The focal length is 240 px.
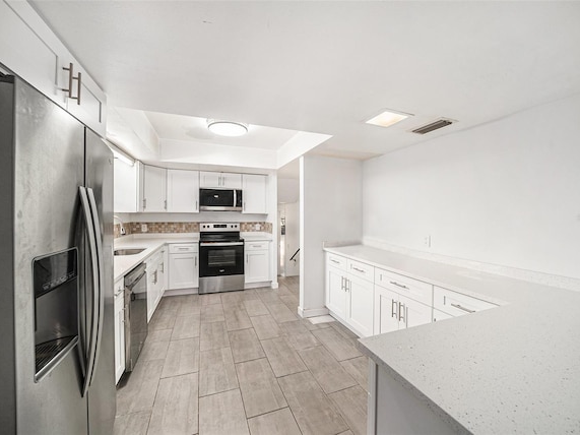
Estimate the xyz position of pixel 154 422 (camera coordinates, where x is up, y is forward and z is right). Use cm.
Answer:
(-135, 157, -89)

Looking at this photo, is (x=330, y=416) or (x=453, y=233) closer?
(x=330, y=416)

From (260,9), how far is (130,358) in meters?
2.58

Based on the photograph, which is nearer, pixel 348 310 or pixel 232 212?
pixel 348 310

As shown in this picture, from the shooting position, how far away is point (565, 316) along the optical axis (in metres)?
1.12

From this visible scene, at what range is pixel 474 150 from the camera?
213cm

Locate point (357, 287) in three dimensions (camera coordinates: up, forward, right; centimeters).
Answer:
(-78, 266, 75)

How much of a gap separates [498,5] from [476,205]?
64.1 inches

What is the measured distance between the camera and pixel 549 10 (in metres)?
0.93

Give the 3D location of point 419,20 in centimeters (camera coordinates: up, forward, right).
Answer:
(80, 98, 53)

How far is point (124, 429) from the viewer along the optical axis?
4.94 ft

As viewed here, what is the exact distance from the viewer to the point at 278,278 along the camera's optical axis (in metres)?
5.07

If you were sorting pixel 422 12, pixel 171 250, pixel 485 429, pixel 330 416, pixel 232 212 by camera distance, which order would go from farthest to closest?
pixel 232 212
pixel 171 250
pixel 330 416
pixel 422 12
pixel 485 429

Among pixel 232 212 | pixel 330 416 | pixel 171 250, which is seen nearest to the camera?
pixel 330 416

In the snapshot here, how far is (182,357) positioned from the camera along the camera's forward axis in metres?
2.28

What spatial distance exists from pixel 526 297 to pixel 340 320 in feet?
6.50

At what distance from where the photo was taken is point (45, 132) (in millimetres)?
838

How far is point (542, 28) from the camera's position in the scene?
1018 millimetres

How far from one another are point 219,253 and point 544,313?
3791mm

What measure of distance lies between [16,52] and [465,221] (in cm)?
296

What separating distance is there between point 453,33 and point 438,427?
145 cm

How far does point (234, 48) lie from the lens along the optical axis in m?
1.16

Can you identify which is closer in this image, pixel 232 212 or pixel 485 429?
pixel 485 429
